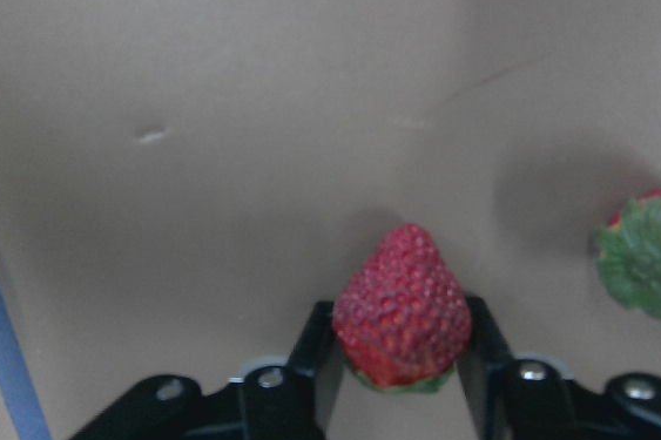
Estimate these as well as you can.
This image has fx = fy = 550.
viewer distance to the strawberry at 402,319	0.121 meters
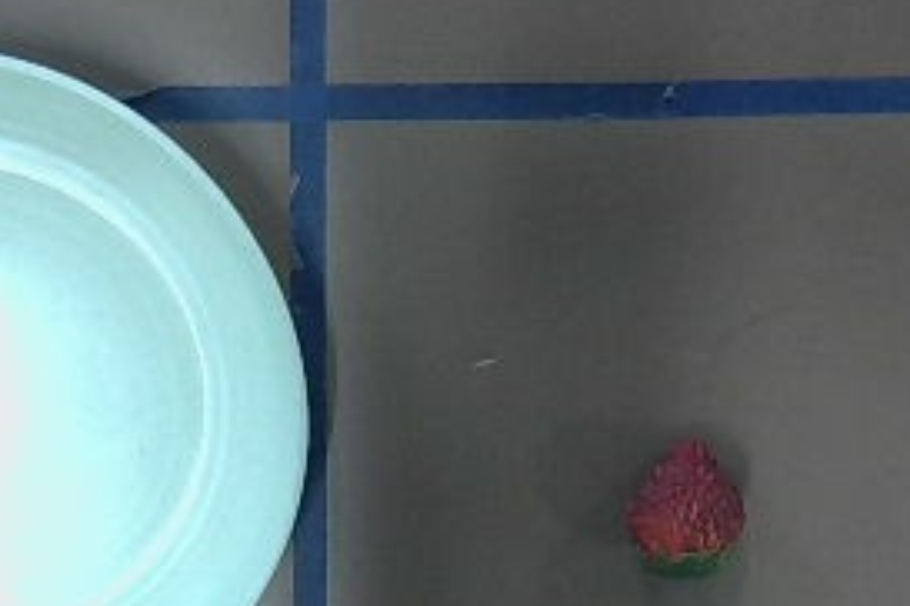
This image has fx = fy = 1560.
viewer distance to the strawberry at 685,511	0.434 meters
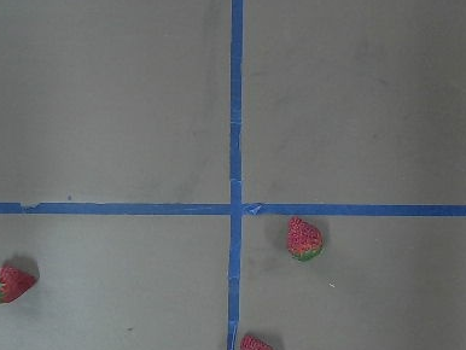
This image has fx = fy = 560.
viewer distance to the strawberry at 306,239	0.478 meters
